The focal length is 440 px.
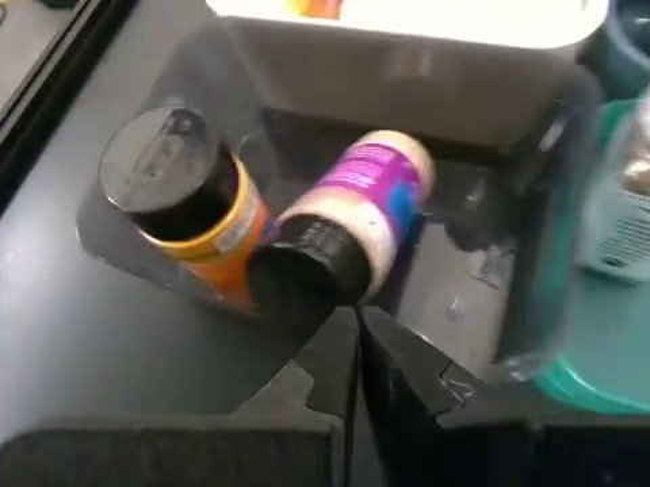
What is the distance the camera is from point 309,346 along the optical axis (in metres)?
0.081

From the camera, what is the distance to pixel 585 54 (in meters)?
0.199

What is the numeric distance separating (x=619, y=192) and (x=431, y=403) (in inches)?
5.75

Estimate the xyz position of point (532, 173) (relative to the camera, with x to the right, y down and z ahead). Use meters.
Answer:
(0.110, -0.037, 0.234)

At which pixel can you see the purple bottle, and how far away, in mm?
(354, 203), 170 mm

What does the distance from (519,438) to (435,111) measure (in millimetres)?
226

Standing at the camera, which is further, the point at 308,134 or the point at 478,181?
the point at 308,134

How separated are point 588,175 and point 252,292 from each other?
0.445ft

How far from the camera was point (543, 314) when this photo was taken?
0.160m

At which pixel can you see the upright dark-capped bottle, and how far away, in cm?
(180, 190), 14.2 cm

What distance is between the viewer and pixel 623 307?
21.3cm

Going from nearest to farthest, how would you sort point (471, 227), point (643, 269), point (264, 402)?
point (264, 402) < point (643, 269) < point (471, 227)

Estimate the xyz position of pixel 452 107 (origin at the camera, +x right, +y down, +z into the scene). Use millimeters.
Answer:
(67, -72, 232)

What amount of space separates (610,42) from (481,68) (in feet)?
0.169

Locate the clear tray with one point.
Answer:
[531, 271]

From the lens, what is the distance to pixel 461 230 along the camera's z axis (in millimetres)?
245

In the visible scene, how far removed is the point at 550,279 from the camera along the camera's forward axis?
16.5cm

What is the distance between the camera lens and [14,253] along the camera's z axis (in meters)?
0.285

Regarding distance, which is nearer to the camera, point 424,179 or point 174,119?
point 174,119

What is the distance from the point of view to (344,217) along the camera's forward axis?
164 millimetres
